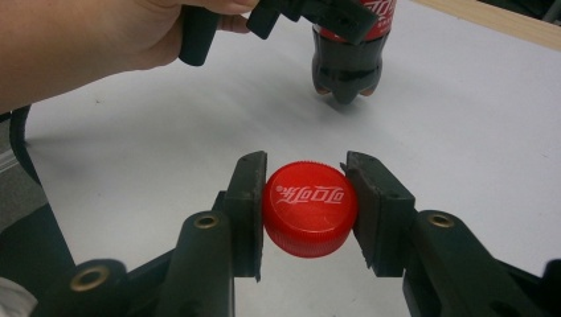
I need the actual distance from the red cap at column 308, row 209 to the bottle at column 347, row 62, not the on-screen one. 181 millimetres
In this picture, how far from the camera is the red cap at column 308, row 209? 83 millimetres
What's the camera's distance to the bottle at column 347, row 62? 232 millimetres
Checking: how far is point column 498, row 176 from my camera right now? 235 millimetres
What distance separates point column 103, row 65 from the camera? 207 millimetres
Quick check: how far is point column 24, row 131 from point column 498, row 176? 450 millimetres
Identify the one closer to the camera: point column 279, row 176 or point column 24, row 131. Point column 279, row 176
